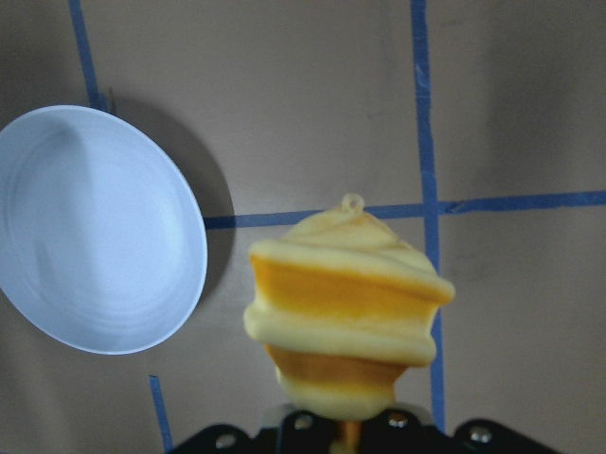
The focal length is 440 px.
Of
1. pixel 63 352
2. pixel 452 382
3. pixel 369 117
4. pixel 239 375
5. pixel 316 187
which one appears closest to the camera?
pixel 369 117

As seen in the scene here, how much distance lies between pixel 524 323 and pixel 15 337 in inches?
17.65

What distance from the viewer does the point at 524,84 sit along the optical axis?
0.928 feet

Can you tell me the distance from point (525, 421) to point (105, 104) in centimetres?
40.9

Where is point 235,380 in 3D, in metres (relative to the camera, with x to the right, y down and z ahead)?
(-0.061, 0.134, 0.384)

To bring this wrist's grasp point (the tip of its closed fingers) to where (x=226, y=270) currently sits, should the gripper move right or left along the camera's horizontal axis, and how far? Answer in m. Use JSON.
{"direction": "left", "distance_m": 0.075}

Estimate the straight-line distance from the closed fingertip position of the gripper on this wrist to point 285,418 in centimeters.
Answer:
4.8

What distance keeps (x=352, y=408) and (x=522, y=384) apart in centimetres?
28.1

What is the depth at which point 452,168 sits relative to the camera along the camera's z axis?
11.98 inches

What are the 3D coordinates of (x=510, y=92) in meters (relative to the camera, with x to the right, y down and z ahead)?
(0.133, -0.088, 0.285)

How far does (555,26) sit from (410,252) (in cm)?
23.4

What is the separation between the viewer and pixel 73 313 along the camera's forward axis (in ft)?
1.258

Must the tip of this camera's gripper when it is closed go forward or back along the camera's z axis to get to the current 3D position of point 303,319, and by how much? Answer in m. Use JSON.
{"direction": "back", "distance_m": 0.047}

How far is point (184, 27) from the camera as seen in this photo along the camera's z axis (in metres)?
0.311

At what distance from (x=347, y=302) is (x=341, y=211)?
2.8 centimetres

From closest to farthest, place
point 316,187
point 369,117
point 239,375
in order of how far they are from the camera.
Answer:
point 369,117, point 316,187, point 239,375

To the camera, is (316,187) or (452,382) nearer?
(316,187)

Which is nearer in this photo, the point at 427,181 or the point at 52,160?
the point at 427,181

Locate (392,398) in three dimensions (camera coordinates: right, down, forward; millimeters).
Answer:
(24, 48, 123)

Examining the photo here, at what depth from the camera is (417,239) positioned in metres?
0.322

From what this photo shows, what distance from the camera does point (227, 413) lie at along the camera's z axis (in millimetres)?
395

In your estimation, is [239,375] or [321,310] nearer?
[321,310]

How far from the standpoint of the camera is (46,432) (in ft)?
1.452

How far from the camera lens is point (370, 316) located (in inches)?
4.46

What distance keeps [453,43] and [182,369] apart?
0.337 m

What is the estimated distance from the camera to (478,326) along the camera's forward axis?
1.087 ft

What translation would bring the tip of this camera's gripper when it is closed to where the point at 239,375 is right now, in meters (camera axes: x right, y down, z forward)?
(-0.069, 0.071, 0.222)
